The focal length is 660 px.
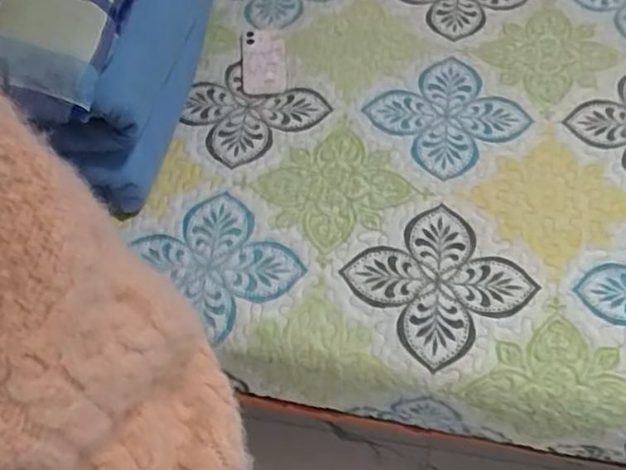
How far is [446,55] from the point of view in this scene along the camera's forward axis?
1095 mm

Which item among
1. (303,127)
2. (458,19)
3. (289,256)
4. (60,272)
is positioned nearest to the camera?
(60,272)

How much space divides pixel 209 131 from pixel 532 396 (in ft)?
1.98

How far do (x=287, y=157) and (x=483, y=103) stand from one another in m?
0.33

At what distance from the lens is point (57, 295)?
236 millimetres

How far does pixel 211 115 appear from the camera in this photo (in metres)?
1.04

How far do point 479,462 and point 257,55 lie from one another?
0.86 m

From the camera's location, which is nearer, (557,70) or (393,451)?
(557,70)

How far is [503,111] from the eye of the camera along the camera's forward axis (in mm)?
1041

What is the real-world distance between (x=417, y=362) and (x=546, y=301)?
196 mm

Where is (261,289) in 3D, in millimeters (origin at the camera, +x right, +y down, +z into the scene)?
(-71, 74, 898)

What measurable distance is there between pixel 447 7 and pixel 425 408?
0.69 metres

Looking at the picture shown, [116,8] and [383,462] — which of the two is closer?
[116,8]

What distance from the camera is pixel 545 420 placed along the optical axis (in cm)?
85.2

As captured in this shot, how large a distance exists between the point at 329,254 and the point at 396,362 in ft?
0.58

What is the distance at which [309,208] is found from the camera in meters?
0.96

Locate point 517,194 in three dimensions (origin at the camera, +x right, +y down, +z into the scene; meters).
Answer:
(0.304, -0.060, 0.978)

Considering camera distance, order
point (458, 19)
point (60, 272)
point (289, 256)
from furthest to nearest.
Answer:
point (458, 19), point (289, 256), point (60, 272)

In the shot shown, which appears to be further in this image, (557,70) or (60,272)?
(557,70)

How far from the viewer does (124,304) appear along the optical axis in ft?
0.92

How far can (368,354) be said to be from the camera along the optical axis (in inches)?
34.11

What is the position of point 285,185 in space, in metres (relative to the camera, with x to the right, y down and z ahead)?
(-0.041, -0.073, 0.978)

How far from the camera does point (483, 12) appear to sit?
1146 mm
